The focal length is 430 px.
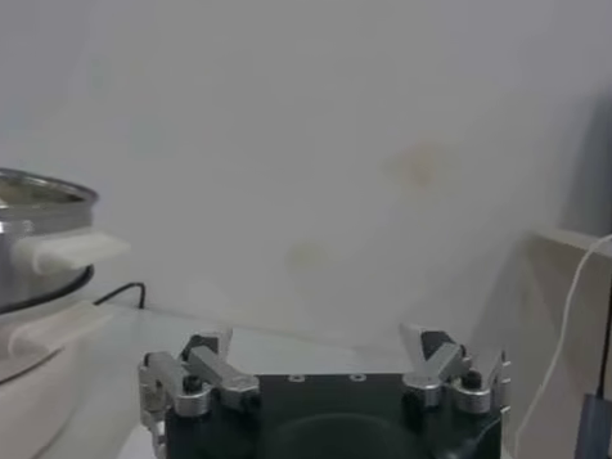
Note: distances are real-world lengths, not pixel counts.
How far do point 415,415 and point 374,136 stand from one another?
0.59 m

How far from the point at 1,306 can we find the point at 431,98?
0.63 m

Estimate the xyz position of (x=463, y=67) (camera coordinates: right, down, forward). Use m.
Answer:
(0.250, -0.257, 0.680)

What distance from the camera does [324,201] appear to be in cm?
70.2

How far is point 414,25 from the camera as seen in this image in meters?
0.67

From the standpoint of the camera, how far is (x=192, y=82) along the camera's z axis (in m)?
0.68

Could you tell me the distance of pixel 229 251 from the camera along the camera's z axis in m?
0.71

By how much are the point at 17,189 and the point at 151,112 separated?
0.28m

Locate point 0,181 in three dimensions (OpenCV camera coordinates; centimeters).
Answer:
(-33.9, -5.3, 46.0)

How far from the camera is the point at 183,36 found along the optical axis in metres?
0.67

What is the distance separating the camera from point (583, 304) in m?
0.71

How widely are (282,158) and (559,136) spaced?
45.1cm

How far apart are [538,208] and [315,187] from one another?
0.37 m

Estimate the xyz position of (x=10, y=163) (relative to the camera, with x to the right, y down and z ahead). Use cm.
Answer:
(-49.5, -11.0, 69.7)

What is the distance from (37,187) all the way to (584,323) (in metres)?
0.83

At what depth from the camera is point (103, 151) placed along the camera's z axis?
69.5cm

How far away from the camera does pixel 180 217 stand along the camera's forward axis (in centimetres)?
70.8

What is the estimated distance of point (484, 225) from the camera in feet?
2.31
